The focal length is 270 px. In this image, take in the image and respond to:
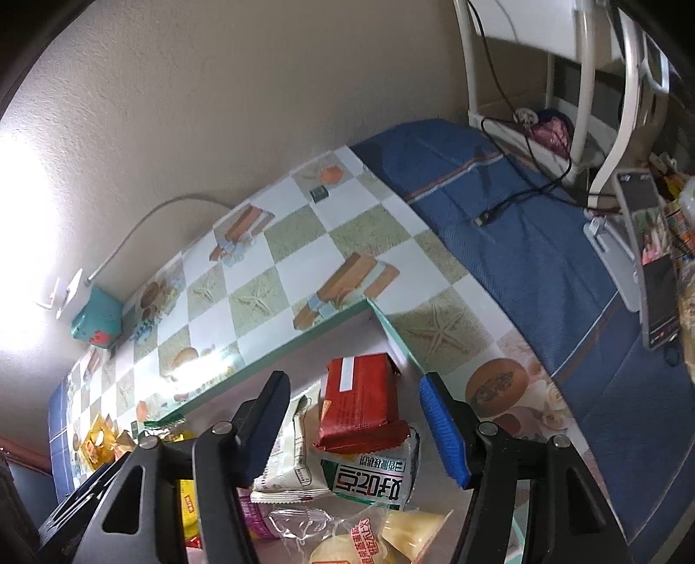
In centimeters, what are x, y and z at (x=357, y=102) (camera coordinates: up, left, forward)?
(30.0, -0.7, 31.2)

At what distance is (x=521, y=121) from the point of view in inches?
13.05

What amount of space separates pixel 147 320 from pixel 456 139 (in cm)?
53.2

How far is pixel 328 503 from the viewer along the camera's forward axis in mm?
136

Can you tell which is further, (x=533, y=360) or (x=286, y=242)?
(x=286, y=242)

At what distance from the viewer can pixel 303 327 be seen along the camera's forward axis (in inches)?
9.30

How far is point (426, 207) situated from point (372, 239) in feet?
0.234

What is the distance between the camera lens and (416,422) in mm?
174

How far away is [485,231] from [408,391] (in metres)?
0.168

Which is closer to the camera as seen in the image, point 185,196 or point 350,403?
point 350,403

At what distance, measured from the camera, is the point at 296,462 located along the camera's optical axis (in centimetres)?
13.6

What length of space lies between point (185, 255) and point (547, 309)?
0.449 meters

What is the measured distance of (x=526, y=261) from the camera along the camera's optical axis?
0.678 ft

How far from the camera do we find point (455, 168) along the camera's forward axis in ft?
0.926

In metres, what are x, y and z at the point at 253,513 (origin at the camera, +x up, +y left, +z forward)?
(-0.145, 0.069, 0.134)

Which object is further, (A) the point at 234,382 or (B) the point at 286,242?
(B) the point at 286,242

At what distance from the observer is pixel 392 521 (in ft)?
0.409

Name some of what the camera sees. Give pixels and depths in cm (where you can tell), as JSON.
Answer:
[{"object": "dark red packet", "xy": [361, 399], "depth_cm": 14.5}, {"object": "white packet", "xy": [369, 475], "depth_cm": 14.2}, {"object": "stand", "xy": [612, 264]}]
